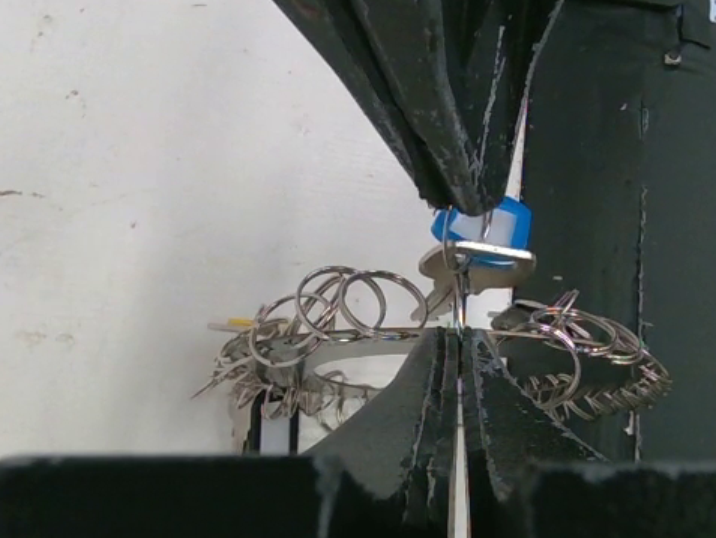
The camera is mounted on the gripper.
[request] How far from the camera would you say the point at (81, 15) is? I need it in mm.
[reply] 333mm
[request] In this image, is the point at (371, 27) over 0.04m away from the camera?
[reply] yep
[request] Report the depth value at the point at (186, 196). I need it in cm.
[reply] 31.0cm
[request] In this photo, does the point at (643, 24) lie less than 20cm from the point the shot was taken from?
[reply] nope
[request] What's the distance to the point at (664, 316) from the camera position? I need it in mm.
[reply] 288mm
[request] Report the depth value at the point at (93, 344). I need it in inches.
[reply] 11.6in
